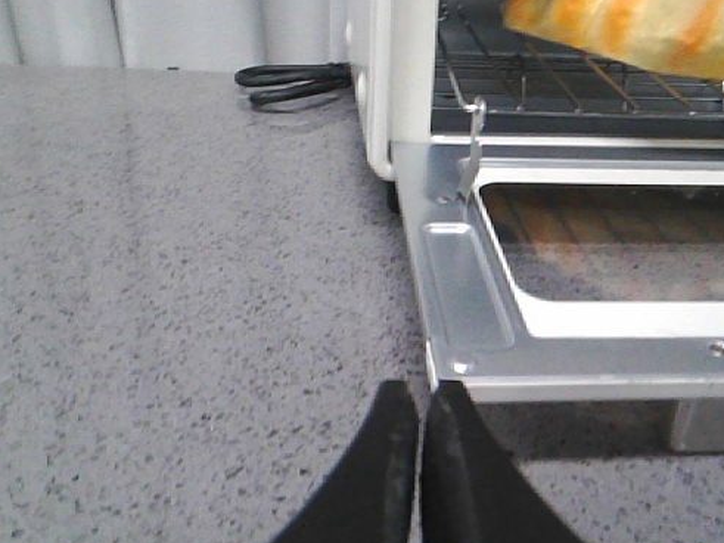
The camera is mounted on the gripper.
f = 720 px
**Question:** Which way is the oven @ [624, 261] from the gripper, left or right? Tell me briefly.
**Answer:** Measured against the claw, the oven @ [624, 261] lies right.

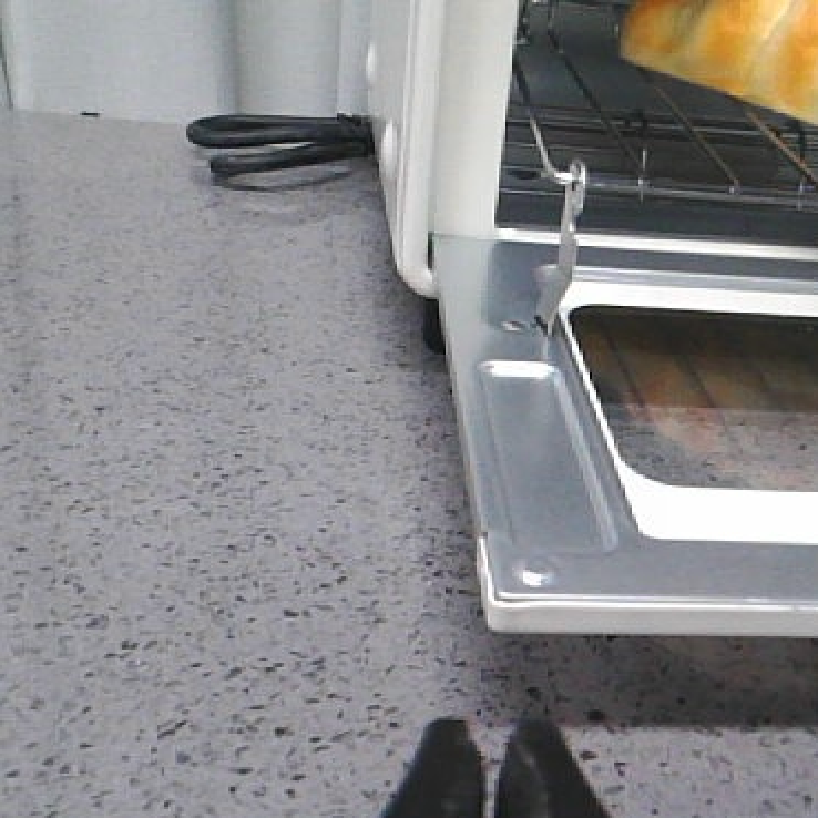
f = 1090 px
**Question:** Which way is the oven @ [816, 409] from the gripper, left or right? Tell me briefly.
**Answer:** Measured against the claw, the oven @ [816, 409] lies right.

